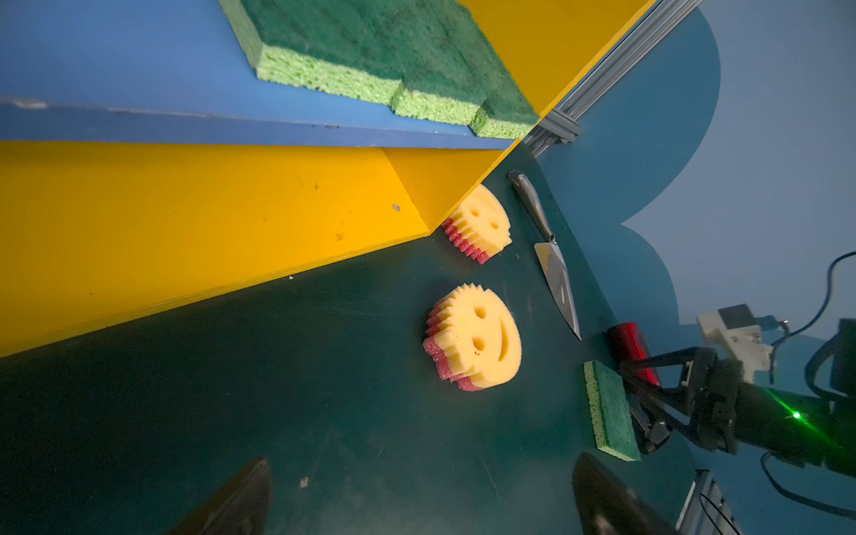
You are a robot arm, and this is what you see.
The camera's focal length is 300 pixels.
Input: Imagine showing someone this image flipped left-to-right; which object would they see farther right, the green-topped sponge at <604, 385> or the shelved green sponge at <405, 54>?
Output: The shelved green sponge
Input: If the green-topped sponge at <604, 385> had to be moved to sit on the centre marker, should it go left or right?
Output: Left
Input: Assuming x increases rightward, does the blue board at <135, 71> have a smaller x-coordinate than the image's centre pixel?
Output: Yes
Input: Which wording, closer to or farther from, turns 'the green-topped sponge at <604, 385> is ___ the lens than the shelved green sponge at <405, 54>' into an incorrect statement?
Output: Closer to
